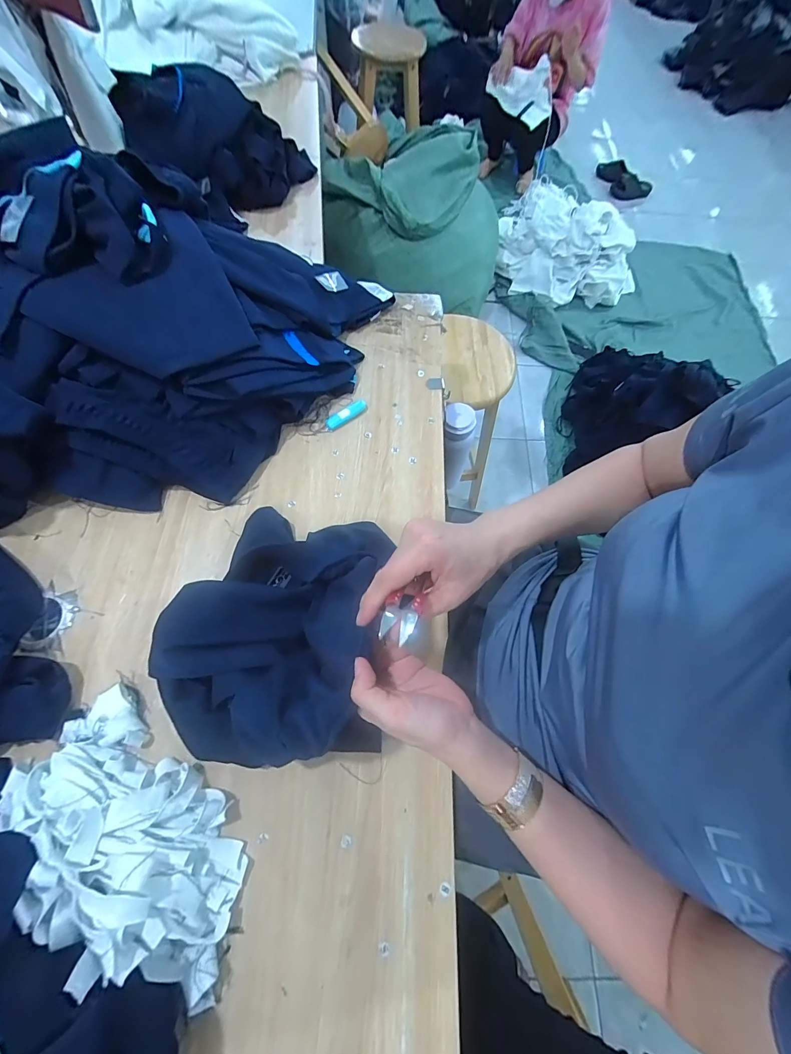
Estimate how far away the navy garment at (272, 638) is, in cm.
38.7
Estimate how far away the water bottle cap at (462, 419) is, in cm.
71.9
